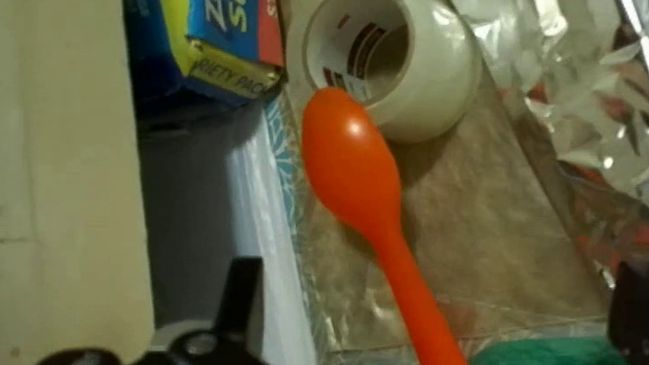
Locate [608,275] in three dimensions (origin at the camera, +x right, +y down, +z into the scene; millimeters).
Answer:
(93, 31, 214)

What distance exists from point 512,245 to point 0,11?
0.589 feet

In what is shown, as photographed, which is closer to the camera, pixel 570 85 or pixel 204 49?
pixel 570 85

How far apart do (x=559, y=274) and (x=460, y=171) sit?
0.170 ft

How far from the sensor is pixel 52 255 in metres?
0.148

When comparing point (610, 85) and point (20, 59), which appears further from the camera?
point (610, 85)

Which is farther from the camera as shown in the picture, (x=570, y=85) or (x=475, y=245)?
(x=475, y=245)

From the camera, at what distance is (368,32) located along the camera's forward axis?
0.260 meters

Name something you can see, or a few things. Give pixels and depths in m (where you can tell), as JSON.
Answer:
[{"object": "orange spoon", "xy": [383, 233], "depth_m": 0.224}, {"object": "tape roll", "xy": [392, 52]}]

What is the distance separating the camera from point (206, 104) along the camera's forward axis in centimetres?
27.7

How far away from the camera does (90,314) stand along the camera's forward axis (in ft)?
0.518

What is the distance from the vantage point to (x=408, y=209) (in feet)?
0.846

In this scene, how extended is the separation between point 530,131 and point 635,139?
0.041 m

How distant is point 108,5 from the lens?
0.194 meters

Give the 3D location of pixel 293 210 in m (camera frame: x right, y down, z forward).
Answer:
(-0.014, 0.012, 0.279)

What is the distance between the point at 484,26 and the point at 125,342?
0.164 metres

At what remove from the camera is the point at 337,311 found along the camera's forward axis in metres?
0.266

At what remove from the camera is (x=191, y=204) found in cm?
29.8
